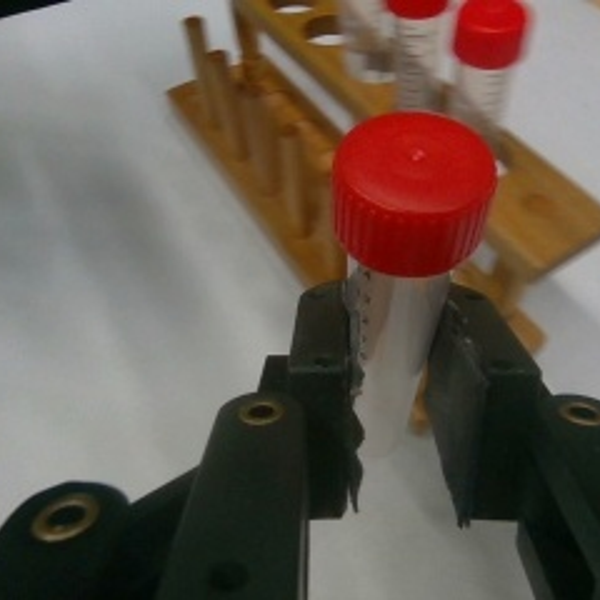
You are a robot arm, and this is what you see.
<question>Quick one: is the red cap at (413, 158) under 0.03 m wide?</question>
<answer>Yes.</answer>
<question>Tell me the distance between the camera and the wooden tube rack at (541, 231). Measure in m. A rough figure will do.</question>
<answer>0.16 m.</answer>
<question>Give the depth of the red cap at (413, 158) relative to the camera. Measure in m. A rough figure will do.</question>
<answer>0.05 m.</answer>
